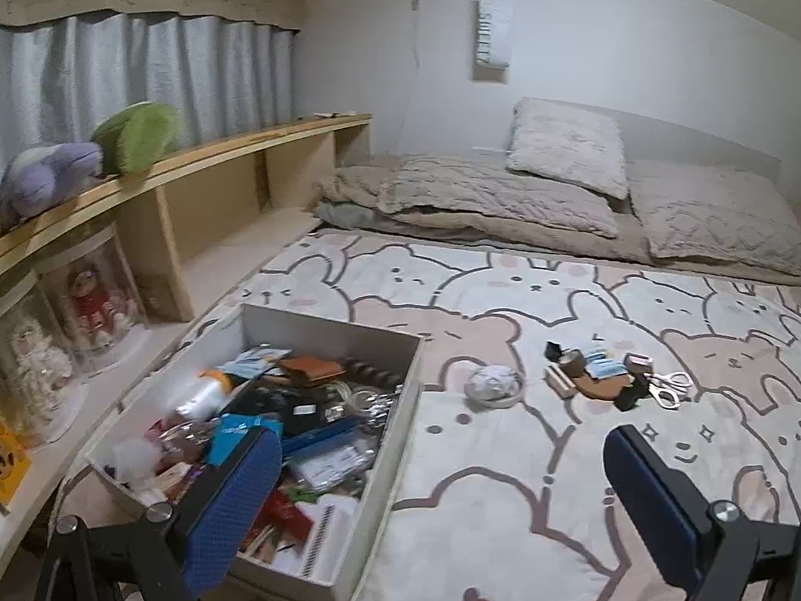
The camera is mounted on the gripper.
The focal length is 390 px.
The round white roll is at a depth of 50.7 cm.
The direct distance between the white cardboard box at x=408, y=391 and the round white roll at x=492, y=384 works out to 16.4 cm.
The range from the camera to the long wooden shelf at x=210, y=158 is 56.1 cm.
The round white roll measures 5.9 cm across.
From the viewpoint of this photo, the white cardboard box is 37.9 cm away.
